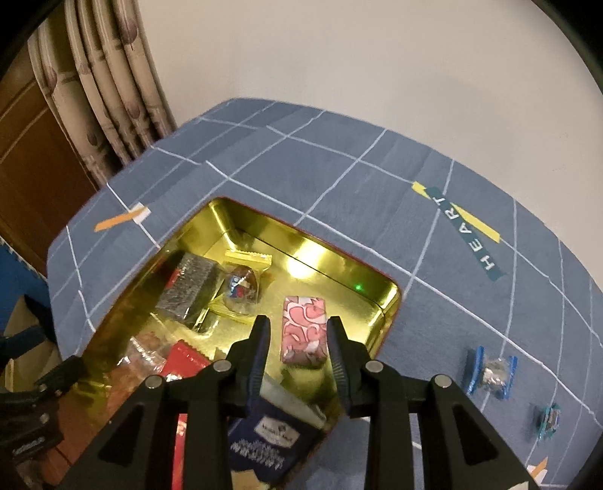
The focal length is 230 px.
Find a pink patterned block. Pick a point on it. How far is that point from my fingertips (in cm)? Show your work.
Where the fingertips would meet: pixel (299, 324), depth ≈ 12.9 cm
Pink patterned block: pixel (304, 315), depth ≈ 15.7 cm
Forward = object depth - fingertip depth = 15.7 - 12.9 = 2.8 cm
Right of the fingertips ≈ 0.4 cm
Down from the fingertips ≈ 0.1 cm
Total distance = √(forward² + right² + down²) = √(2.8² + 0.4² + 0.1²) = 2.8 cm
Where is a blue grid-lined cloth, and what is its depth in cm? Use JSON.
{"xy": [338, 177], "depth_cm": 27.0}
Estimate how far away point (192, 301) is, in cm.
16.6
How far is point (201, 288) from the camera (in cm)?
17.3
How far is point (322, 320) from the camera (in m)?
0.16
